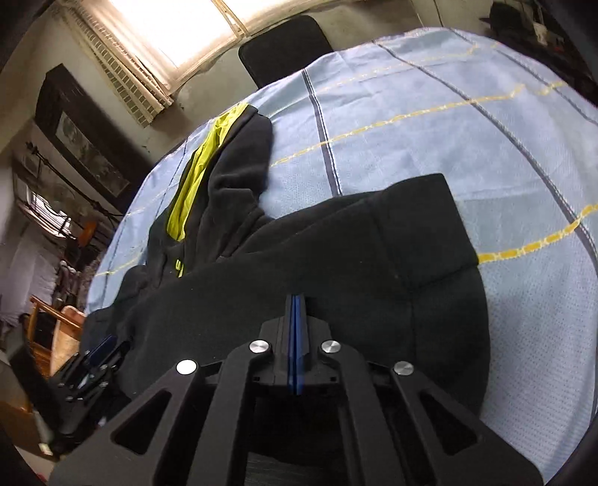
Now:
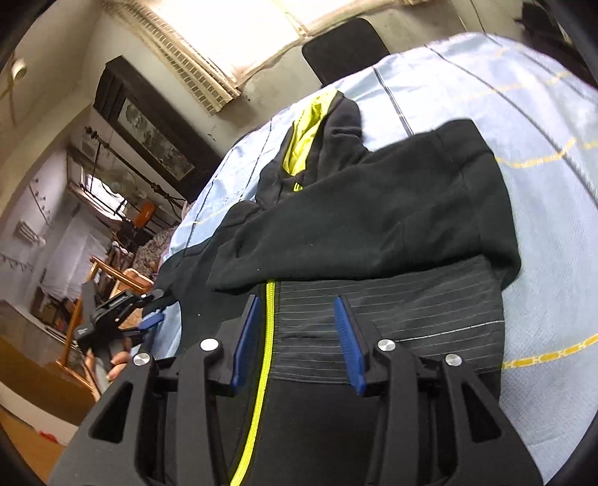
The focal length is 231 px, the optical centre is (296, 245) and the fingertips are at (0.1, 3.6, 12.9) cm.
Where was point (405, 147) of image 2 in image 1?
[313, 227]
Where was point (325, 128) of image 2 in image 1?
[211, 175]
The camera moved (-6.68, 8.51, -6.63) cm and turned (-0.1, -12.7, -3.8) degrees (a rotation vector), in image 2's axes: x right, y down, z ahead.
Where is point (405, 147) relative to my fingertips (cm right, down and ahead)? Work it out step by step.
Match in image 1: (313, 227)
Lens distortion: too large to triangulate
Estimated depth ≈ 18.3 cm
Right of the camera ≈ 10.1 cm
Down from the camera ≈ -9.1 cm
Offset = (right, down, depth) − fingertips = (10.1, -9.1, 18.3) − (0.1, 3.6, 12.9) = (10.0, -12.7, 5.4) cm
Would closing now pinch that exact spot? no
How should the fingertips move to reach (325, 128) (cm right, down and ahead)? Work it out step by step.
Match in image 1: (211, 175)
Lens distortion: too large to triangulate
Estimated depth ≈ 27.2 cm
Right of the camera ≈ 3.8 cm
Down from the camera ≈ -15.3 cm
Offset = (right, down, depth) − fingertips = (3.8, -15.3, 27.2) − (0.1, 3.6, 12.9) = (3.7, -18.9, 14.3) cm
Would closing now pinch that exact spot? no
